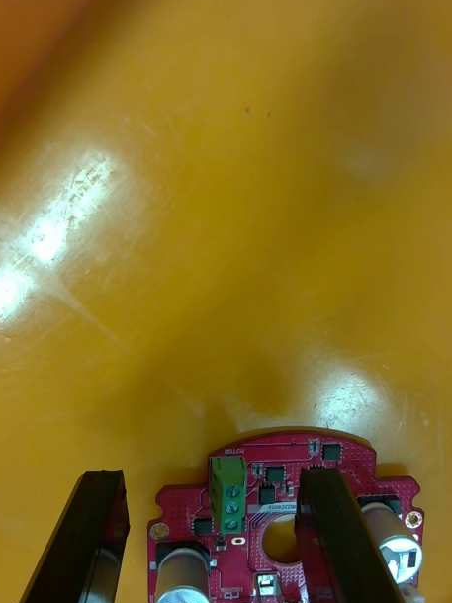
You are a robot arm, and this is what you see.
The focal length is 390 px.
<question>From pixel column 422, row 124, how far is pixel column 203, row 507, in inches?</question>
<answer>5.0 inches</answer>
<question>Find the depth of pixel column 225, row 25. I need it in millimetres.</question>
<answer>89 millimetres</answer>
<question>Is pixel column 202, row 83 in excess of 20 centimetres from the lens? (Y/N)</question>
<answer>N</answer>
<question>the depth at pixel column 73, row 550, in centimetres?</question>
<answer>7.6 centimetres</answer>
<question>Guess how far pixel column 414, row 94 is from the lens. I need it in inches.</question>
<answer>3.8 inches</answer>
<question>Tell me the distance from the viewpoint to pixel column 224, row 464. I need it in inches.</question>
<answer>4.6 inches</answer>
